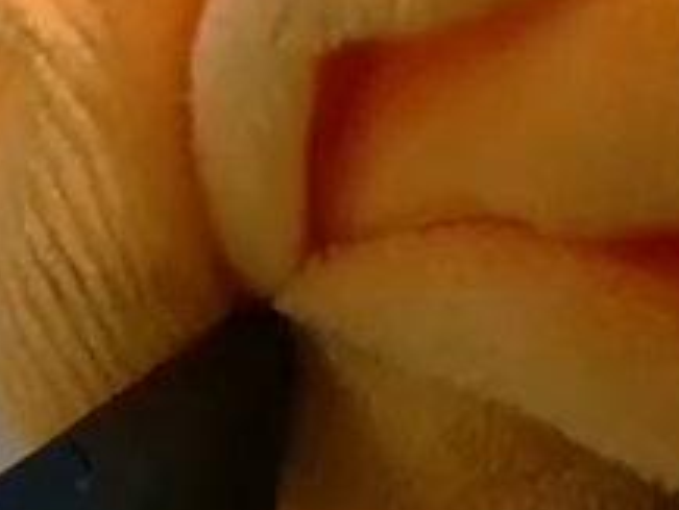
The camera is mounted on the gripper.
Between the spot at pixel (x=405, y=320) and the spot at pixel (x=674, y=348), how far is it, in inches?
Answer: 0.9
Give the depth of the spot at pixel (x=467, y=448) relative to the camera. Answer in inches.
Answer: 3.7
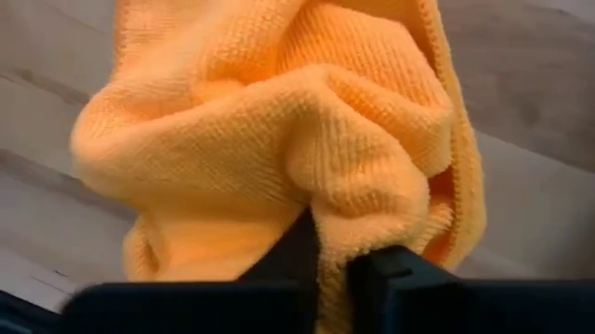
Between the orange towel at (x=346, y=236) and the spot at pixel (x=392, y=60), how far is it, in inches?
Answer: 2.2
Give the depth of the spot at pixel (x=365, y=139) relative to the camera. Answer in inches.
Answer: 3.4
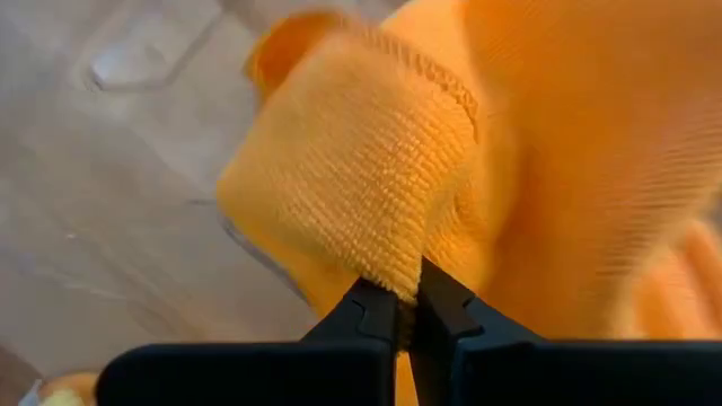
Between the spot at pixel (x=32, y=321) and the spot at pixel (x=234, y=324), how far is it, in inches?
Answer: 4.6
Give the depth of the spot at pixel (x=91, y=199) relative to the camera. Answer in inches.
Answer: 8.3
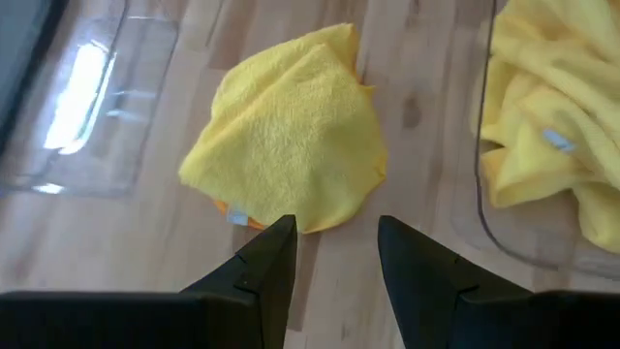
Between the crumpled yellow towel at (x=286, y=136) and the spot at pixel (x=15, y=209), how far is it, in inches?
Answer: 13.5
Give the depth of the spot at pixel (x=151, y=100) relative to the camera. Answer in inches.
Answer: 14.4
